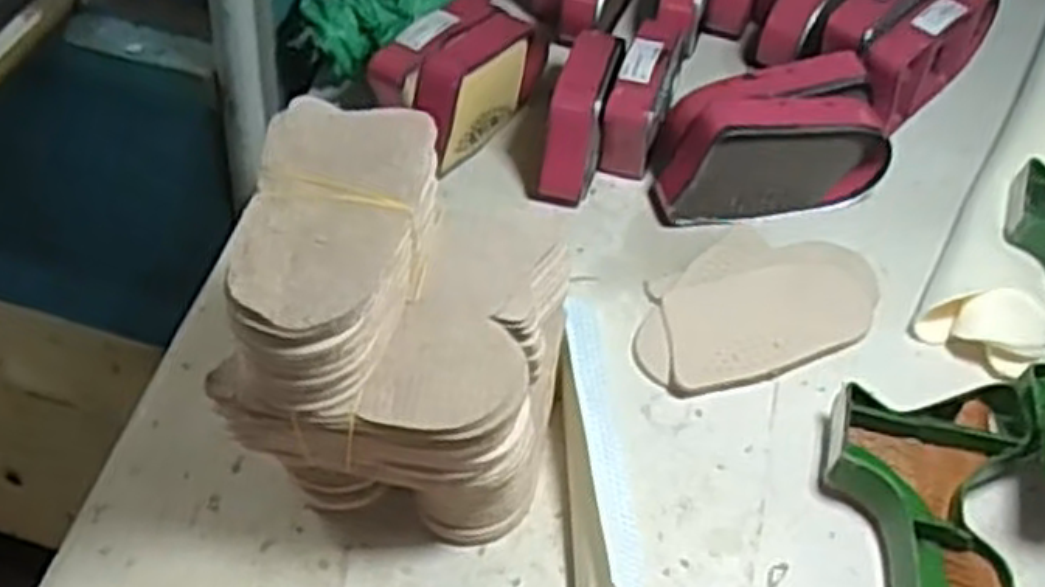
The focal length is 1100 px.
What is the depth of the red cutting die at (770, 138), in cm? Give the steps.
Endpoints: (651, 171), (882, 119)
Real size ≈ 16.3 cm
Size in pixels = sqrt((882 - 651)^2 + (171 - 119)^2) = 237 px
Depth = focal length * real size / size in pixels = 1100 * 16.3 / 237 = 75.7 cm
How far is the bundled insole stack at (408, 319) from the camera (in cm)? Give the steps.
Endpoints: (406, 107), (344, 511)
Real size ≈ 21.5 cm
Size in pixels = sqrt((406 - 344)^2 + (511 - 107)^2) = 409 px
Depth = focal length * real size / size in pixels = 1100 * 21.5 / 409 = 57.8 cm
